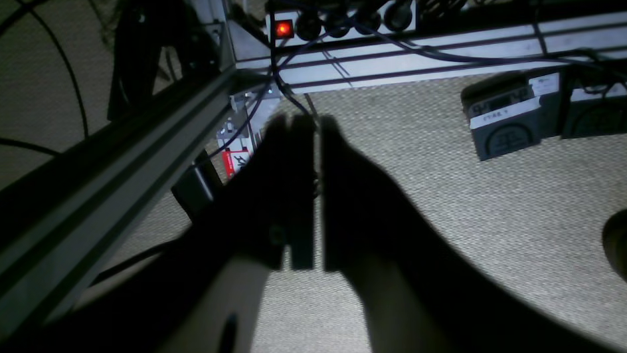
Which one is closer to the lens, the point at (487, 31) or the point at (1, 119), in this image? Use a full sentence.
Of the point at (1, 119) and the point at (487, 31), the one nearer the lens is the point at (487, 31).
Does the point at (253, 85) or the point at (38, 18) sit farther from the camera? Use a full sentence.
Measured from the camera, the farther of the point at (253, 85) and the point at (38, 18) is the point at (38, 18).
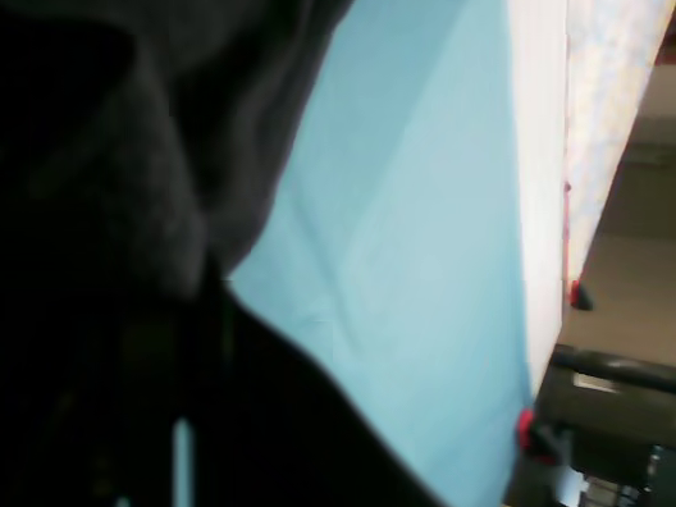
Which one is closer to the lens, the point at (503, 319) or the point at (252, 122), in this image? Use a full sentence.
Of the point at (252, 122) and the point at (503, 319), the one nearer the lens is the point at (252, 122).
Does the point at (222, 236) or the point at (636, 224) sit farther from the camera? Use a full sentence.
Measured from the camera, the farther of the point at (222, 236) and the point at (636, 224) is the point at (636, 224).
